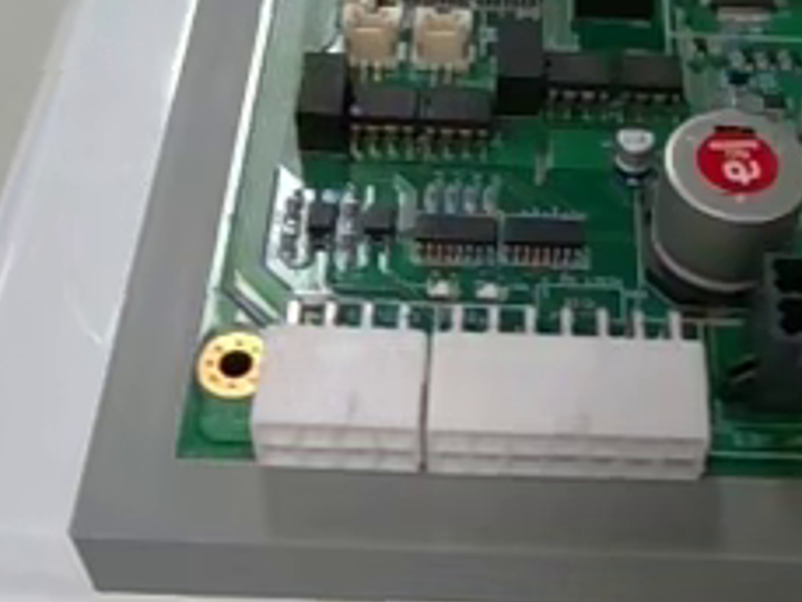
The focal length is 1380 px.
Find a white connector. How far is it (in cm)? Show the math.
Location: (562, 407)
Opposite edges: (429, 406), (705, 406)
Span in the image = 705 - 429 = 276 px
True span ≈ 3.1 cm
Depth = focal length × true span / span in the image = 1380 × 3.1 / 276 = 15.5 cm
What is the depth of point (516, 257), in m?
0.176
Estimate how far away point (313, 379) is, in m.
0.152
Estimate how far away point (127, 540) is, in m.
0.151
